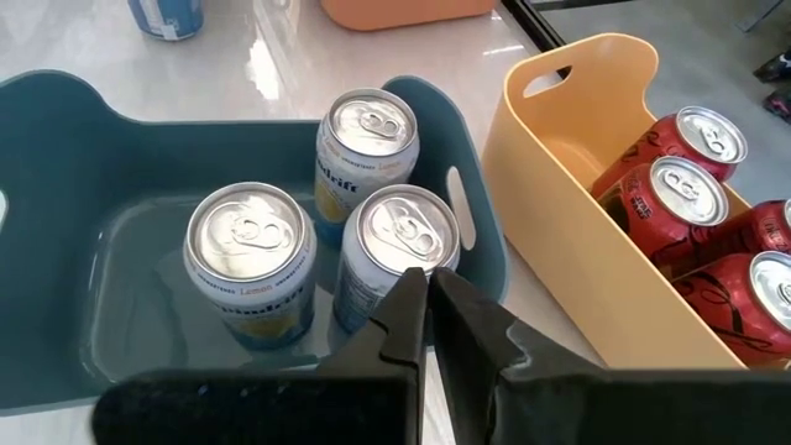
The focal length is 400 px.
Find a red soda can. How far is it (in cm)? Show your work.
Position in the image: (665, 202)
Edges: (636, 167), (691, 232)
Apparent size = sqrt((691 - 636)^2 + (232 - 167)^2) = 85 px
Actual size: about 5.5 cm
Distance from the camera = focal length * actual size / apparent size = 400 * 5.5 / 85 = 25.9 cm
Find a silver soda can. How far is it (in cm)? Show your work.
Position in the image: (251, 235)
Edges: (186, 265), (313, 265)
Apparent size = 313 - 186 = 127 px
Actual size: about 6.0 cm
Distance from the camera = focal length * actual size / apparent size = 400 * 6.0 / 127 = 18.9 cm
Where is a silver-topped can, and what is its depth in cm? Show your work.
Position in the image: (366, 137)
Edges: (315, 165), (413, 165)
Apparent size = 413 - 315 = 98 px
Actual size: about 6.2 cm
Distance from the camera = focal length * actual size / apparent size = 400 * 6.2 / 98 = 25.3 cm
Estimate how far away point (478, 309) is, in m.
0.08
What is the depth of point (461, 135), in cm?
25.6
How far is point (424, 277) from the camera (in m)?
0.10
